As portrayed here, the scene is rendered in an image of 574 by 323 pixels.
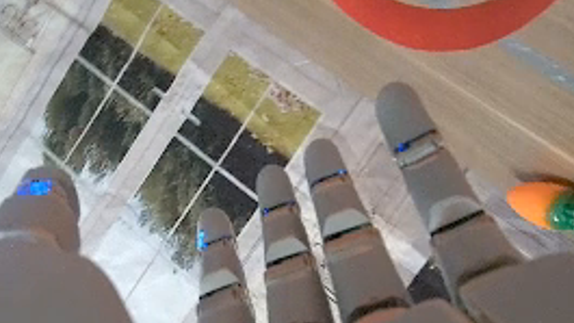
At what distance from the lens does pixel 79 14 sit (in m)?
0.692

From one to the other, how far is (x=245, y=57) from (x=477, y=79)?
310 millimetres

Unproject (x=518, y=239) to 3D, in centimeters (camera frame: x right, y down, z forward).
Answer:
(24.8, 8.4, 58.8)

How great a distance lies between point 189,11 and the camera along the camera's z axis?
669mm

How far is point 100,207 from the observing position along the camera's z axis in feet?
2.067

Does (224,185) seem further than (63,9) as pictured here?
No

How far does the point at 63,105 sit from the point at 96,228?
17.8cm

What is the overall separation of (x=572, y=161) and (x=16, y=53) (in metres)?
0.702

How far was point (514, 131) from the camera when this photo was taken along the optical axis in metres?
0.453

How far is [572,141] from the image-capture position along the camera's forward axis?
1.337 ft

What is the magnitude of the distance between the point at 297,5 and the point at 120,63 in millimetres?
285

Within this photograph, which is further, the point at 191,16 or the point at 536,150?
the point at 191,16

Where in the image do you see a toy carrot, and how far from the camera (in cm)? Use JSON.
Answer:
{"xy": [559, 211], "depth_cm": 47.5}

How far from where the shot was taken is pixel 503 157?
1.684 feet

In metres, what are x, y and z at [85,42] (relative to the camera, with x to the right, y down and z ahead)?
(-0.296, -0.160, 0.682)

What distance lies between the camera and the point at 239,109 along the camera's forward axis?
0.636 m

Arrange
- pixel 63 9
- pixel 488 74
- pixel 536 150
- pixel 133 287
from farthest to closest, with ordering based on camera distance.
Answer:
pixel 63 9 > pixel 133 287 > pixel 536 150 > pixel 488 74

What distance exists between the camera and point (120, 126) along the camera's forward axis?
2.136 ft
